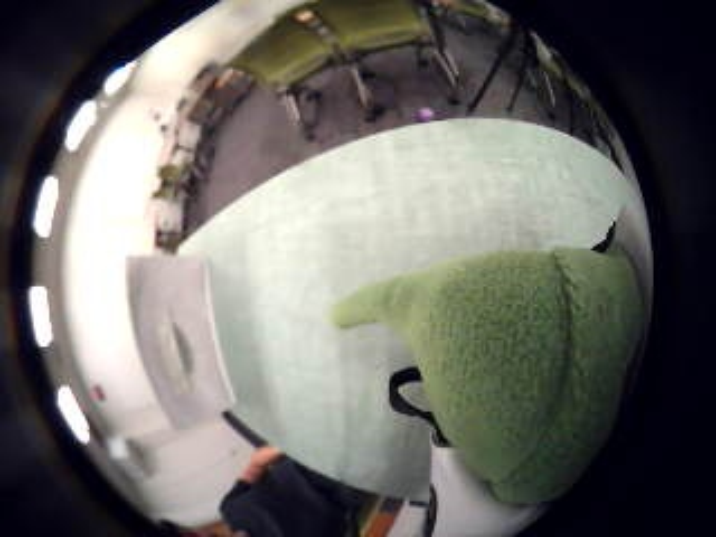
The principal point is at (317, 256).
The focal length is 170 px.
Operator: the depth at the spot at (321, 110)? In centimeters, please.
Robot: 109.3 centimeters
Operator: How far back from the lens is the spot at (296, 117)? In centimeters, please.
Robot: 106.3 centimeters
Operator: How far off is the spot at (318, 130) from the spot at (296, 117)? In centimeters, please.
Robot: 20.4 centimeters
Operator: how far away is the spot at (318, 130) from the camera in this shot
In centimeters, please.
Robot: 109.7 centimeters
